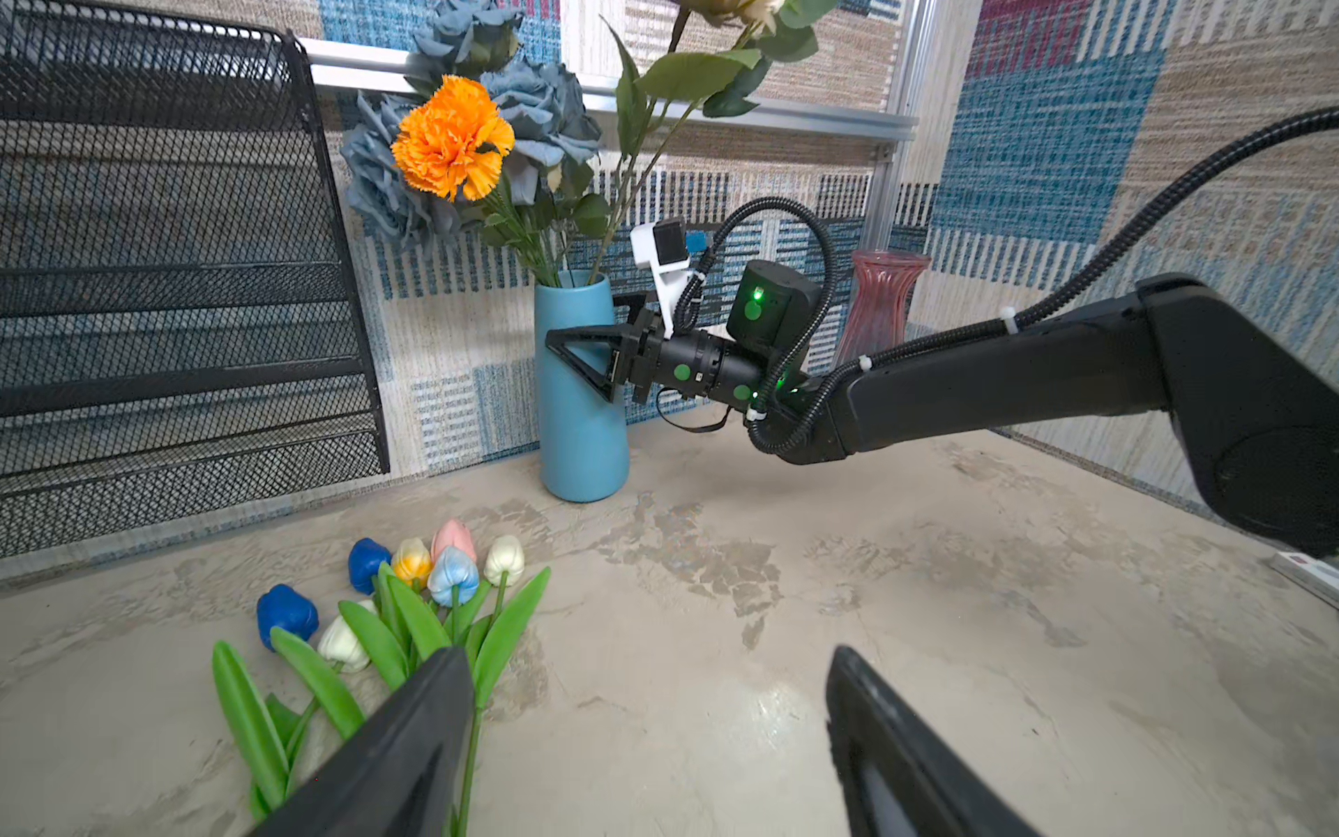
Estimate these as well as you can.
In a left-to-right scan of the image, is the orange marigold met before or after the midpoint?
before
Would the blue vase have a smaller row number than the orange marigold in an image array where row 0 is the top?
no
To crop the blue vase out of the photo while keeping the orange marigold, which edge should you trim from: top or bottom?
bottom
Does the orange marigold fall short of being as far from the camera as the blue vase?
yes
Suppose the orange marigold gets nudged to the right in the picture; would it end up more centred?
yes
